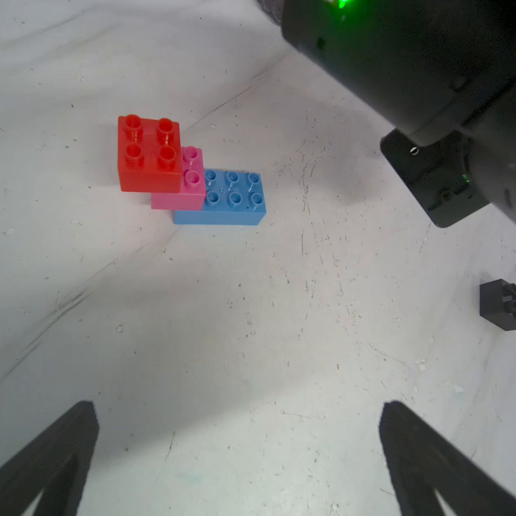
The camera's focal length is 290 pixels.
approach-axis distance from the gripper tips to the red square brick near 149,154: 4 inches
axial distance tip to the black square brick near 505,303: 6 inches
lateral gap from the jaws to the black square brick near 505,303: right 9 inches
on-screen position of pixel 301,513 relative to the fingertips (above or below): below
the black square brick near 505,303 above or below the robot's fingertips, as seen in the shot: above
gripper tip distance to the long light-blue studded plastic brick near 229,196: 5 inches
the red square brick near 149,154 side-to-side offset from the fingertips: left 2 inches
